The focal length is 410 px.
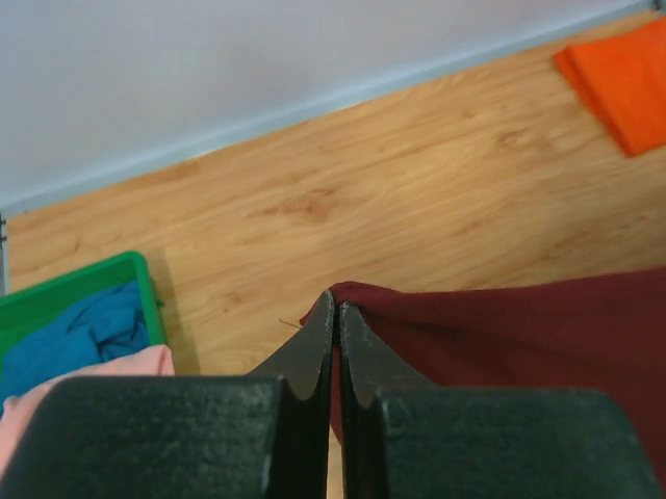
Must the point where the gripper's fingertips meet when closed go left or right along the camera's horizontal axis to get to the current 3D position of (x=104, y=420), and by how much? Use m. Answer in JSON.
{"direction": "left", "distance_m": 0.017}

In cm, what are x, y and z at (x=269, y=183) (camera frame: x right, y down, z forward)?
(-10.4, -10.1, 59.5)

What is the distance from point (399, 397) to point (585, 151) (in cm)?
68.0

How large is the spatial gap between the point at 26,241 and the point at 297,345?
650 mm

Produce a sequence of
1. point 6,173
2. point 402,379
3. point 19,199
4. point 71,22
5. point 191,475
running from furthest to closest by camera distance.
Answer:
point 19,199
point 6,173
point 71,22
point 402,379
point 191,475

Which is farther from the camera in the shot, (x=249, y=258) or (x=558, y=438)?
(x=249, y=258)

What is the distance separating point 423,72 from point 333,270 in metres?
0.372

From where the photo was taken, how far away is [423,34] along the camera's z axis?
0.610 meters

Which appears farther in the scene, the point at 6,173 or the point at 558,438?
the point at 6,173

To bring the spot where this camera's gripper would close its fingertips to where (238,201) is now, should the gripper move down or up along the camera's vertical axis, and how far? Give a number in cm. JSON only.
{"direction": "up", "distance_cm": 9.4}

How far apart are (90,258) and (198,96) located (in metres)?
0.272

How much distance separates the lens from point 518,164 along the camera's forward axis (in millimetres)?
586

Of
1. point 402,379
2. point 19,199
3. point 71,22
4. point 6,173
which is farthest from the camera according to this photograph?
point 19,199

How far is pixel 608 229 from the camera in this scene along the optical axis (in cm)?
54.0

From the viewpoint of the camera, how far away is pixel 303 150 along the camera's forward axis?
2.019ft

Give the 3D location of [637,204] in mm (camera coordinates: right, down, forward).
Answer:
(409, -66, 552)

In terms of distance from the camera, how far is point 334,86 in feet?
2.085

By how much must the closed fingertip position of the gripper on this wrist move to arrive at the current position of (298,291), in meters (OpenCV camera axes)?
(-0.053, 0.030, 0.378)

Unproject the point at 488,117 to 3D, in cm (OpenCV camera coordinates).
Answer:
(22.9, -20.8, 62.3)

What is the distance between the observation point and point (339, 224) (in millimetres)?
563

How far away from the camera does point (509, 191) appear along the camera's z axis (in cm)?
57.0

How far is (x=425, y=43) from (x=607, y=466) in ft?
2.282

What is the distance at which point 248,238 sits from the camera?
1.840 ft

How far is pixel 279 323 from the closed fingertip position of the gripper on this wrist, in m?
0.376

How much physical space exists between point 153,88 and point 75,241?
24.3cm

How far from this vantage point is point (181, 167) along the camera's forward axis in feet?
2.013

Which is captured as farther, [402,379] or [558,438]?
[402,379]
